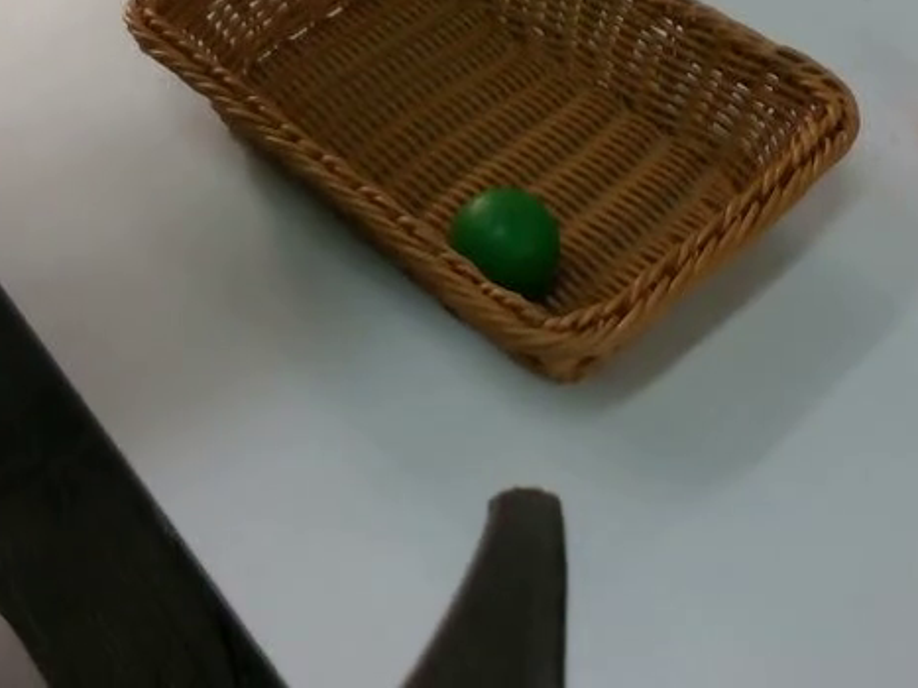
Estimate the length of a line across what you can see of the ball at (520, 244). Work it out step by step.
Physical size ≈ 4.5 cm
Opposite edges: (470, 201), (556, 275)
Size in the image = √((556 − 470)² + (275 − 201)²) = 113 px
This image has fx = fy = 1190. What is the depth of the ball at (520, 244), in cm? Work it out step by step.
Depth = focal length × physical size / size in the image = 1190 × 4.5 / 113 = 47.4 cm
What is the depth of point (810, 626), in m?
0.400
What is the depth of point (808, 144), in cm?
46.5
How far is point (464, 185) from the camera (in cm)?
53.1
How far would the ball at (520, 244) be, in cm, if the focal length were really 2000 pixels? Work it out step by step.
Depth = focal length × physical size / size in the image = 2000 × 4.5 / 113 = 79.6 cm
